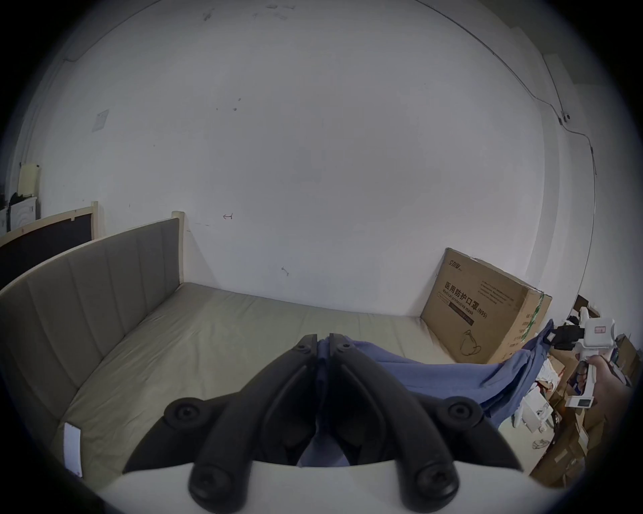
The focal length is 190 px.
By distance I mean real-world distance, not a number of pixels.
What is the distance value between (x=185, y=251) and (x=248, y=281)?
0.402 metres

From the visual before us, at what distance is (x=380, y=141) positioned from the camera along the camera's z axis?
800 mm

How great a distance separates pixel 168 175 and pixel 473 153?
1787 mm

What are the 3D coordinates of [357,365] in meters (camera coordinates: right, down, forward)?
(0.016, 0.048, 0.076)

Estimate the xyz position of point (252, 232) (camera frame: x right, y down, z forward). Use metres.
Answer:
(-0.336, -0.123, 0.884)

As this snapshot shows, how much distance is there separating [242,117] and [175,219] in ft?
1.947

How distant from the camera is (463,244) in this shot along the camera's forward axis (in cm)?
101.6

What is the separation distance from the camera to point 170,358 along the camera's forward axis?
1.418 feet

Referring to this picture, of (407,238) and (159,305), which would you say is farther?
(407,238)

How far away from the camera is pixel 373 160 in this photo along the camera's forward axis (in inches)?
32.63

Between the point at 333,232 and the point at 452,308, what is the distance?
0.797 metres

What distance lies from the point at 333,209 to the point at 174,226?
786 millimetres

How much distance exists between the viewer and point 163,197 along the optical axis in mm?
764

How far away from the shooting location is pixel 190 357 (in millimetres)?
473

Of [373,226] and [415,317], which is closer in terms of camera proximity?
[373,226]

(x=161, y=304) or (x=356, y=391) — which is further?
(x=161, y=304)

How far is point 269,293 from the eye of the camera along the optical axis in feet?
3.246

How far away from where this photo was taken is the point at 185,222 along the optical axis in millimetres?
823

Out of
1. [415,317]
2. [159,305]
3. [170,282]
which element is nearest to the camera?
[159,305]

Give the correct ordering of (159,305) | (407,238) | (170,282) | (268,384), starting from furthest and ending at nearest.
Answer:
(407,238) > (170,282) > (159,305) > (268,384)

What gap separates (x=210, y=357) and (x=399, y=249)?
1.000 metres

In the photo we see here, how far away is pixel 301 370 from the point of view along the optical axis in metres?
0.075

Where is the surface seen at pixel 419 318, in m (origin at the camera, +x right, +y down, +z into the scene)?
(0.643, 0.400, 1.115)
